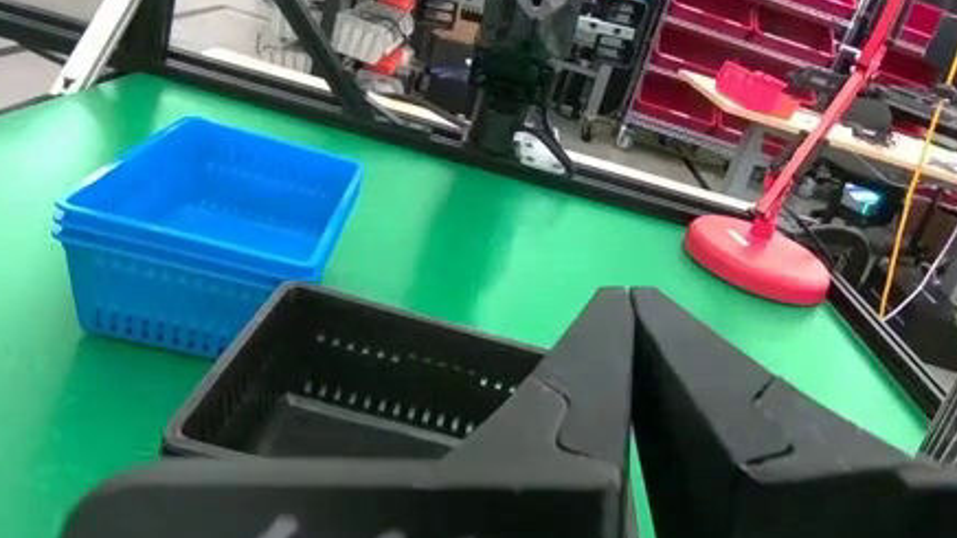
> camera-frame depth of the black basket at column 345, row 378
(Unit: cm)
around 32.0 cm
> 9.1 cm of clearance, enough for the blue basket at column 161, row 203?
no
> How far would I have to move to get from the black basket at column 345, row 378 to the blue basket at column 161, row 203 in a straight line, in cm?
around 19.0 cm
